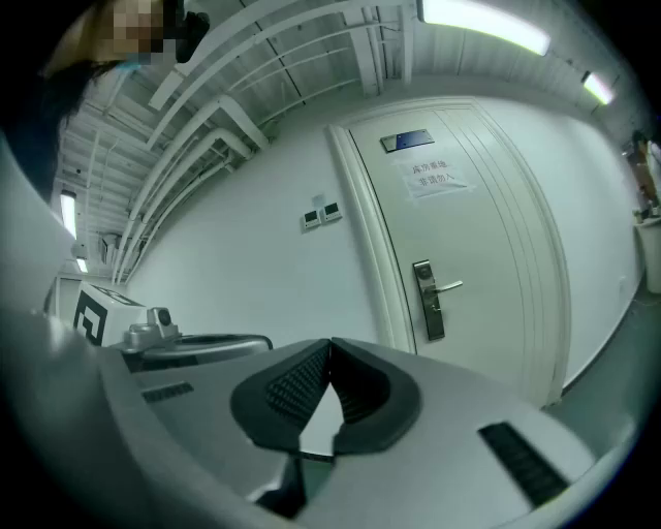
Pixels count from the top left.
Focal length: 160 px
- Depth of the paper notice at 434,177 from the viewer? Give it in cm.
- The paper notice at 434,177 sits about 60.2 centimeters away.
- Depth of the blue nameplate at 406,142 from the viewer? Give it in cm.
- The blue nameplate at 406,142 sits about 65.5 centimeters away.
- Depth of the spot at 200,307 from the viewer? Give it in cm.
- The spot at 200,307 sits about 99.1 centimeters away.
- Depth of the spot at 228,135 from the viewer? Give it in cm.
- The spot at 228,135 sits about 78.0 centimeters away.
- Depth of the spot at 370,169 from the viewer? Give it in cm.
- The spot at 370,169 sits about 70.3 centimeters away.
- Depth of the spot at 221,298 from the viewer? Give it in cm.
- The spot at 221,298 sits about 91.6 centimeters away.
